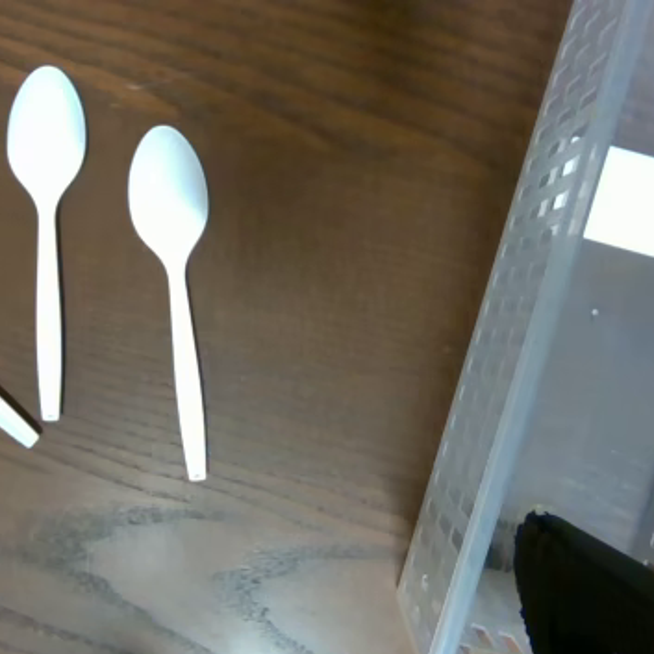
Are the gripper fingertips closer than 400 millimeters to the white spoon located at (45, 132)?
yes

